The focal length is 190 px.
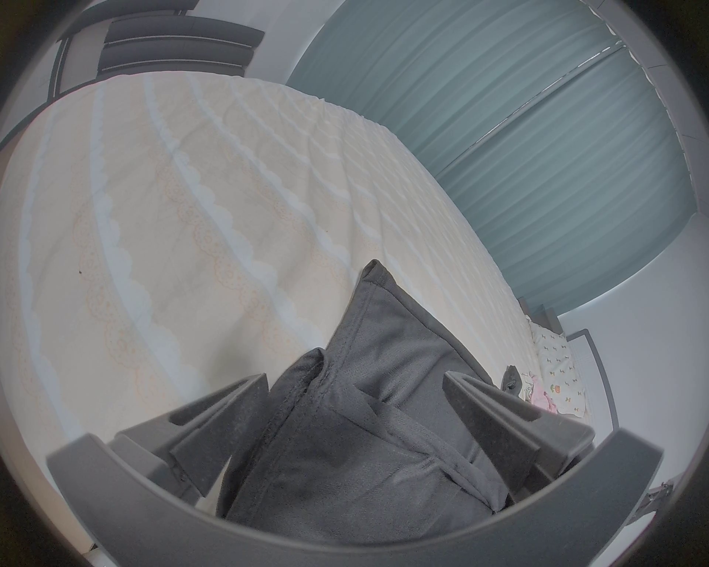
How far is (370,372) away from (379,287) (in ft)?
0.257

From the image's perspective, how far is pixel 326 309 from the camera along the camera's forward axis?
150 millimetres

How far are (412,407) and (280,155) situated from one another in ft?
1.026

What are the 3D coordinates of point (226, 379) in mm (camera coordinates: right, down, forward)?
(-70, 52, 87)

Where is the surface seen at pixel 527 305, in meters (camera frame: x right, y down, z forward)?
(1.547, 0.197, 1.336)

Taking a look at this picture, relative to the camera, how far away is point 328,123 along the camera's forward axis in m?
0.370

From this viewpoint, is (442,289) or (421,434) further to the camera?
(442,289)

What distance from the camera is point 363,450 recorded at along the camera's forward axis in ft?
0.343

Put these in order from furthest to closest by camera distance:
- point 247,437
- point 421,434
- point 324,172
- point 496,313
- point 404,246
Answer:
point 496,313
point 404,246
point 324,172
point 421,434
point 247,437

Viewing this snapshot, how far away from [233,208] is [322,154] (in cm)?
20.3

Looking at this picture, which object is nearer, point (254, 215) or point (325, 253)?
point (254, 215)

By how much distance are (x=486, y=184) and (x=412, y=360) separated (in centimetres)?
149.9

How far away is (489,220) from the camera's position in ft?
3.978

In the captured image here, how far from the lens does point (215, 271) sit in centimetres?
10.8

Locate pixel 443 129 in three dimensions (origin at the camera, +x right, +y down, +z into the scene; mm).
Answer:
(629, -1083, 1043)

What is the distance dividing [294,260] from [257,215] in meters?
0.051

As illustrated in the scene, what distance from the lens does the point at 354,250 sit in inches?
7.88

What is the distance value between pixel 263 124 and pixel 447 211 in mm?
696

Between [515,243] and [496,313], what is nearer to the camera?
[496,313]

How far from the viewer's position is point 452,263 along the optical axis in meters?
0.405

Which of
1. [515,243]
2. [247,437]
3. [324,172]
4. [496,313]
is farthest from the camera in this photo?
[515,243]

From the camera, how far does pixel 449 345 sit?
0.736ft

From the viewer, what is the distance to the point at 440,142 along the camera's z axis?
3.599 feet
